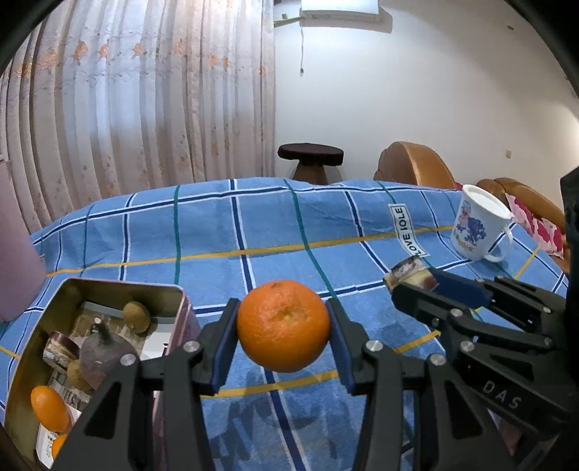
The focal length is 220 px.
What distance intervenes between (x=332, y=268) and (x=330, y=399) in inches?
5.66

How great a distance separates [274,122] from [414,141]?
1.559 meters

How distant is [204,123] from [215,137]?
0.180 m

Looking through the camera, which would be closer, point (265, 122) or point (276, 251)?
point (276, 251)

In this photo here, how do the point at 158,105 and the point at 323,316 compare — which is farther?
the point at 158,105

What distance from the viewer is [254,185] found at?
0.284 metres

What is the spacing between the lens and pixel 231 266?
240 mm

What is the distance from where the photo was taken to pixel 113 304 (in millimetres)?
163

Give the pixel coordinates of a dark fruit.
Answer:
(103,357)

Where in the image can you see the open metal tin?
(33,348)

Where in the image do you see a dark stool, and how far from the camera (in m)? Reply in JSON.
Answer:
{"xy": [311, 158], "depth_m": 1.802}

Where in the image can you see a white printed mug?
[480,226]

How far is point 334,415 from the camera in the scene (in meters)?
0.114

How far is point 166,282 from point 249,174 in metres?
1.923

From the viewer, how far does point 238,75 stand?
4.618 feet

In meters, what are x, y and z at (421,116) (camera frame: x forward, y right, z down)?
(1.738, 1.497, -1.423)

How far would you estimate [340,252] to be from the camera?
26.4 cm

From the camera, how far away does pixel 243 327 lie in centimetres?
9.4

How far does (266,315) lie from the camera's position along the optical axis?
0.301 ft

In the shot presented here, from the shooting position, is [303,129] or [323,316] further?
[303,129]

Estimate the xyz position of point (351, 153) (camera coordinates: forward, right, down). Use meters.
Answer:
(2.189, 0.747, -1.030)
